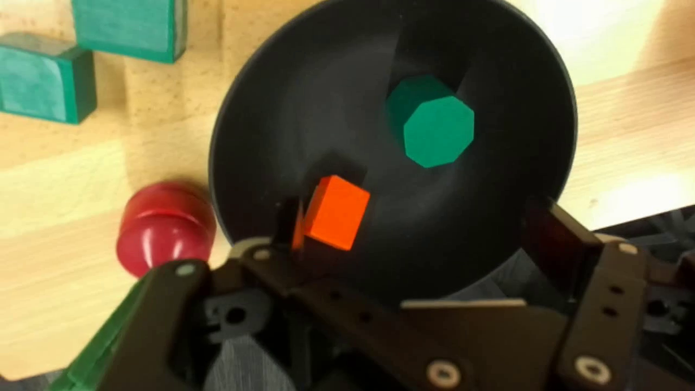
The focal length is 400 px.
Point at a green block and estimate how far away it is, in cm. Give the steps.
Pixel: (46, 69)
Endpoints: (39, 118), (53, 39)
Span in pixels = √((53 − 39)² + (118 − 39)²) = 80 px
Physical span ≈ 3.8 cm
Depth = focal length × physical span / span in pixels = 400 × 3.8 / 80 = 19.0 cm
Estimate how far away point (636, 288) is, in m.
0.090
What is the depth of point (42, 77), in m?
0.181
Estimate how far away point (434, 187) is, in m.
0.258
